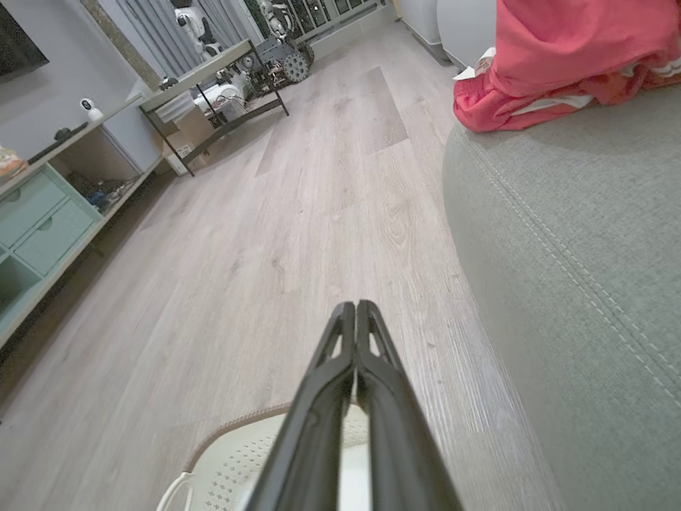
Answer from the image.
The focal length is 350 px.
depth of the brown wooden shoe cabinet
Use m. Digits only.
not visible
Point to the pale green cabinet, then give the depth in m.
(20, 212), 1.42 m
